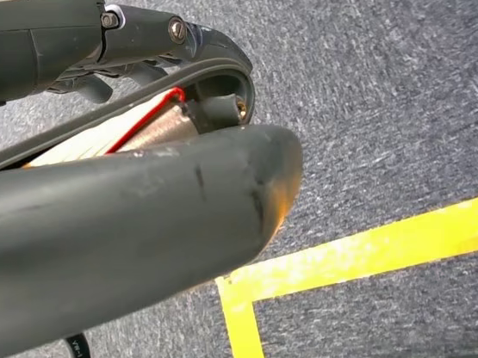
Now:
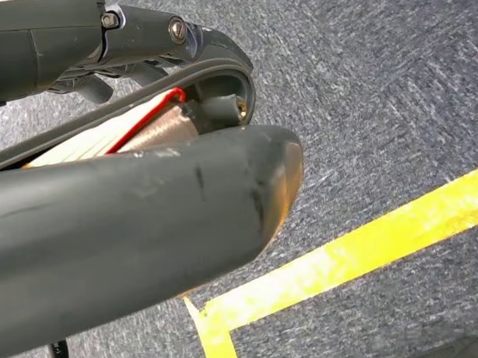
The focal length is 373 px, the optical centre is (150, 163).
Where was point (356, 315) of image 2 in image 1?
[391, 307]
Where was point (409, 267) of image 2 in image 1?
[461, 267]
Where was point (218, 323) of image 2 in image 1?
[241, 292]
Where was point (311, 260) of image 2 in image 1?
[350, 244]
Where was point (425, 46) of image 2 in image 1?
out of view
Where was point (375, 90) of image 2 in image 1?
[458, 67]
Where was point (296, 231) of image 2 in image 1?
[338, 212]
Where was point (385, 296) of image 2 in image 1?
[428, 293]
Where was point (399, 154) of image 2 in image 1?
[473, 143]
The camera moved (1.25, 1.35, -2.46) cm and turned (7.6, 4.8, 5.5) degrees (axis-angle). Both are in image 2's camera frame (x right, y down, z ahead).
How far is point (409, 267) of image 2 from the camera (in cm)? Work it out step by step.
Same point in image 1: (461, 267)
Lens distortion: too large to triangulate
Depth by eye: about 46.9 cm
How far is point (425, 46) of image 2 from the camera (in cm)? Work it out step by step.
Same point in image 1: out of view, so can't triangulate
Depth by eye: about 52.5 cm
